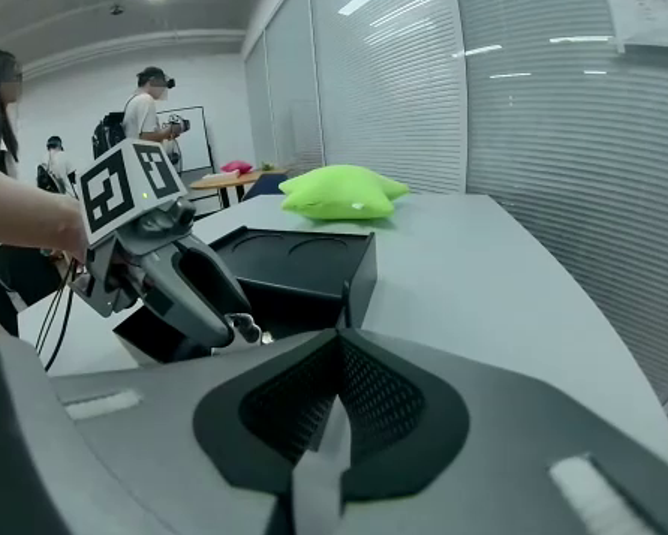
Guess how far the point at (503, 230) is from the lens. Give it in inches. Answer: 16.9
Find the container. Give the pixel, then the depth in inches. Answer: (294, 264), 11.0 inches
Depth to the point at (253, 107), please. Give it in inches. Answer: 98.2
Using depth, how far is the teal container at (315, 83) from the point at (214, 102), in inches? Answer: Not in the image
